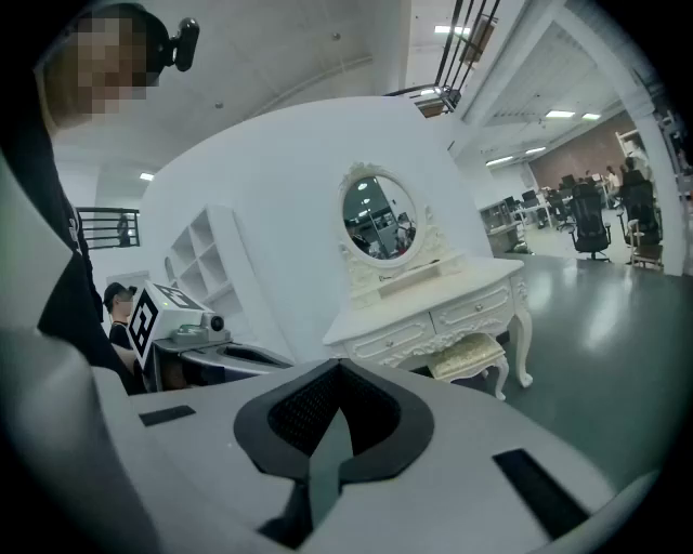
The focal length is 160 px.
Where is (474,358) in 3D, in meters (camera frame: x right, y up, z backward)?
(0.583, -0.372, -0.583)

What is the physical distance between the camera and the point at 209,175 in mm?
1169

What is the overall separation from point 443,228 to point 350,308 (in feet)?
2.564

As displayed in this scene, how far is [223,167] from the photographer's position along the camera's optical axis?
1.131 meters

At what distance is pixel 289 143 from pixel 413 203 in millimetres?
1016

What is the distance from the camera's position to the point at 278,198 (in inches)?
42.61

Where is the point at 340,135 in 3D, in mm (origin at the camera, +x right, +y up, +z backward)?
(-39, 982, -929)

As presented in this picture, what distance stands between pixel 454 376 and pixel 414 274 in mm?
579

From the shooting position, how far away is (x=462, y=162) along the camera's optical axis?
2807 millimetres

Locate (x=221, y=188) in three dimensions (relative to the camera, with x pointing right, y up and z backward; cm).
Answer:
(-112.5, 79.7, -116.1)

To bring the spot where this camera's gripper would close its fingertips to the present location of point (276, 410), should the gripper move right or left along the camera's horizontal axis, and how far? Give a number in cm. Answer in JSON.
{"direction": "left", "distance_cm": 2.1}

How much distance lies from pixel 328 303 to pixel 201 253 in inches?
41.39

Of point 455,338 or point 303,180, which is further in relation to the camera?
point 303,180

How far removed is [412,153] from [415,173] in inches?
5.95

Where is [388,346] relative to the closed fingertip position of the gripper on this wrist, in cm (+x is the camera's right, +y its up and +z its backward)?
(18.4, -24.2, -54.2)

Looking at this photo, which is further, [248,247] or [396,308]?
[248,247]

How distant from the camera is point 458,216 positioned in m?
0.878

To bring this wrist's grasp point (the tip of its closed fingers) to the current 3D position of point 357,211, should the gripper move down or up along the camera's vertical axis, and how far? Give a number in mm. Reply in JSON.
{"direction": "up", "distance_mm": 475}

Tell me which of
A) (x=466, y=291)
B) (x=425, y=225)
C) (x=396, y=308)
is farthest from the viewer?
(x=425, y=225)

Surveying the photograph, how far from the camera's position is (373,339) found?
65.2 cm

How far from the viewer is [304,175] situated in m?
1.021

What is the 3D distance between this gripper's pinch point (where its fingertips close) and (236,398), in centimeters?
6.7

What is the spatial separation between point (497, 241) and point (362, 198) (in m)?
4.049

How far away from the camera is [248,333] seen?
1330 millimetres

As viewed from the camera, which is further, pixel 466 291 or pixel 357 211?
pixel 357 211

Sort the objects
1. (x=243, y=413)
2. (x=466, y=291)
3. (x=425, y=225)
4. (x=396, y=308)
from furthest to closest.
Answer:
(x=425, y=225) > (x=396, y=308) > (x=466, y=291) > (x=243, y=413)

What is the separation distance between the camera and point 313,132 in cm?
95.8
